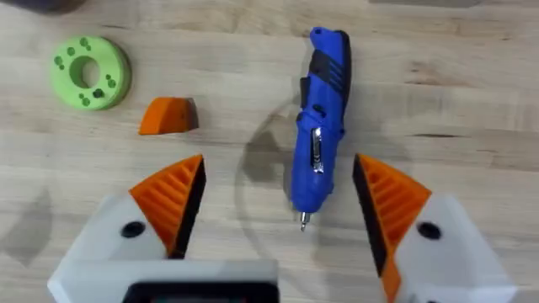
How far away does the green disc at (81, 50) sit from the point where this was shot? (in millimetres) 356 mm from the camera.
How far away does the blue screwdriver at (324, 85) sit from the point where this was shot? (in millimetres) 326 mm from the camera.
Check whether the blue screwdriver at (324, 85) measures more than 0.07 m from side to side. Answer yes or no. no
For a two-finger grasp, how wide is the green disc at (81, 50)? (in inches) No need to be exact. I'd estimate 4 in.
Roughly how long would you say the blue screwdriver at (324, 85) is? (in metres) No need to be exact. Roughly 0.21 m at its longest.
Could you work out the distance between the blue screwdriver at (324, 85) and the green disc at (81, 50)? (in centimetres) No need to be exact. Best guess: 28 cm.
